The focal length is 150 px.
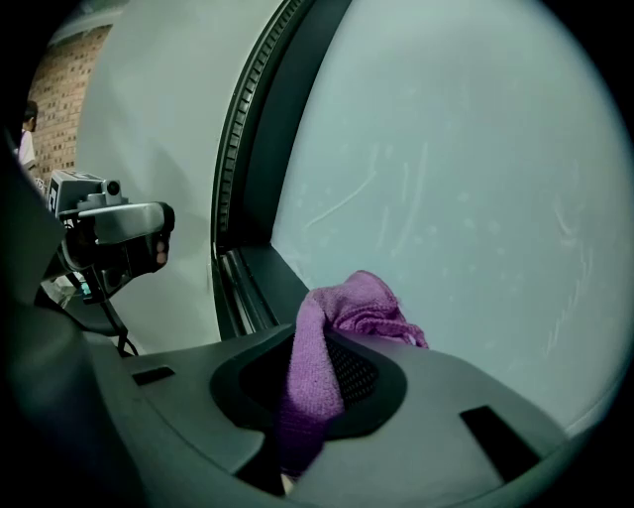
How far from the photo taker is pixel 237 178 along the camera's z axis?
0.168m

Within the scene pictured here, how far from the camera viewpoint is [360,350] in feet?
0.223

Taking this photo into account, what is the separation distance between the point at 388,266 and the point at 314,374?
0.277 feet

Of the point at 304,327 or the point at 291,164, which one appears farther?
the point at 291,164

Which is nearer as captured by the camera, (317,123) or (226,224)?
(317,123)

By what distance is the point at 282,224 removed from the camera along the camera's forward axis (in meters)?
0.212

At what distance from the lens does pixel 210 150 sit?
0.638ft

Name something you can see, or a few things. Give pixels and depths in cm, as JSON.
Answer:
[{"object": "cloth", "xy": [343, 311], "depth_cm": 10.9}, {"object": "rail", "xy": [265, 279], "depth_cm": 16.2}]

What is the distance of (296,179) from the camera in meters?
0.182

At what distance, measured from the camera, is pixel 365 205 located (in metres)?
0.112

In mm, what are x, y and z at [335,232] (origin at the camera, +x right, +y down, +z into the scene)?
(17, -18, 138)

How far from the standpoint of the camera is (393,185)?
0.093 meters

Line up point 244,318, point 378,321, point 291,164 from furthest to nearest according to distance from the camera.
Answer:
point 291,164
point 244,318
point 378,321

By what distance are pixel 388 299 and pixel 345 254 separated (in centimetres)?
5.2

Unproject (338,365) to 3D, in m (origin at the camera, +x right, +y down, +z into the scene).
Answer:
(0.013, 0.070, 0.078)

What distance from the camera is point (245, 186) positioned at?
179 mm

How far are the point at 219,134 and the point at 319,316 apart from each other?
0.307 metres

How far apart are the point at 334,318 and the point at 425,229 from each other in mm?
88
